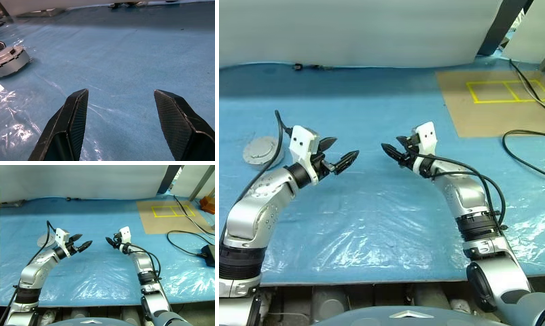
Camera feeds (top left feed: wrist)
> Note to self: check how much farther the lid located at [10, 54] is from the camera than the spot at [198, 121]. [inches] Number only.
9.2
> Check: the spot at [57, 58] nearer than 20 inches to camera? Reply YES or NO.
YES
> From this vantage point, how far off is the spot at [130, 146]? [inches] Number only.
5.2
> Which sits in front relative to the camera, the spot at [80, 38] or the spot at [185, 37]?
spot at [185, 37]
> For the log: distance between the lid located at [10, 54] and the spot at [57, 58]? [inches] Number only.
4.0
